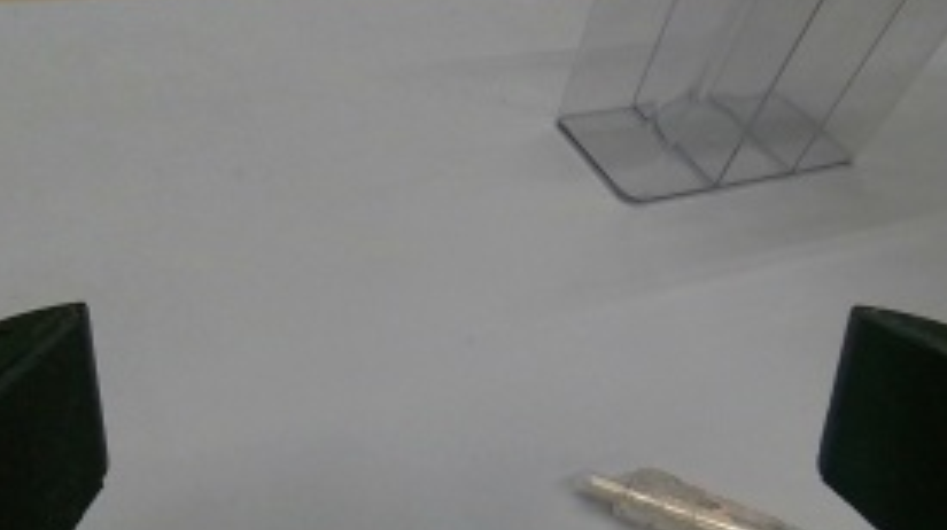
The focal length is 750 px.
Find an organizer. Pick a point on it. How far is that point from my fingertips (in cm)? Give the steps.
Where the fingertips would meet: pixel (480, 337), depth ≈ 11.2 cm
Organizer: pixel (776, 15), depth ≈ 24.5 cm
Forward = object depth − fingertip depth = 24.5 − 11.2 = 13.3 cm
Right of the fingertips ≈ 11.0 cm
Down from the fingertips ≈ -10.4 cm
Distance = √(forward² + right² + down²) = √(13.3² + 11.0² + (-10.4)²) = 20.2 cm
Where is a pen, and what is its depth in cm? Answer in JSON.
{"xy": [652, 500], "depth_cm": 20.1}
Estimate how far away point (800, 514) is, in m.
0.206
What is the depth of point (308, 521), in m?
0.185
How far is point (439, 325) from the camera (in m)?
0.234
